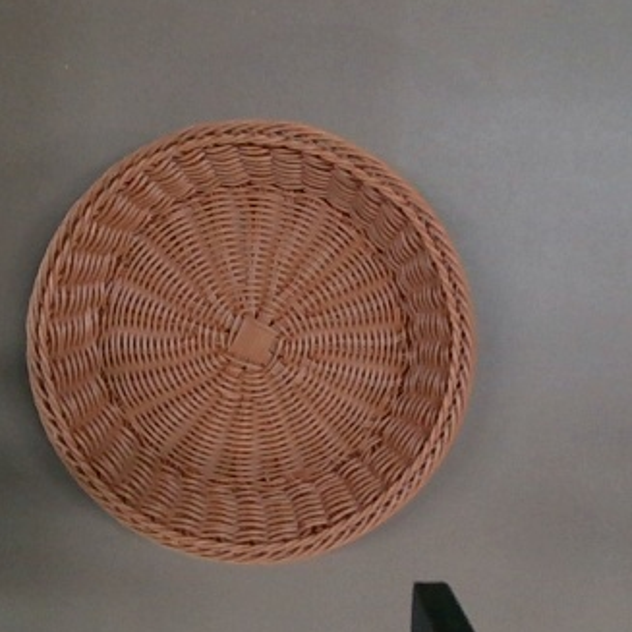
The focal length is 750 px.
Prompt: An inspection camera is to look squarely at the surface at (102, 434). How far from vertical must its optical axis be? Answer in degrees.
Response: 56

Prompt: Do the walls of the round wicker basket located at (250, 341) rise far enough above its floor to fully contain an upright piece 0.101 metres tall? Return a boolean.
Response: False

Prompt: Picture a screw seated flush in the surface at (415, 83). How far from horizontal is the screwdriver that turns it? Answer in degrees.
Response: 90

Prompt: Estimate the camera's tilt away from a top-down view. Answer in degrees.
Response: 6

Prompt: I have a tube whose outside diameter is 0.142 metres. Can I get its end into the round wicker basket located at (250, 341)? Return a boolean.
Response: True

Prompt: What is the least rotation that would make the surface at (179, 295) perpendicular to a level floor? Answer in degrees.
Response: 88

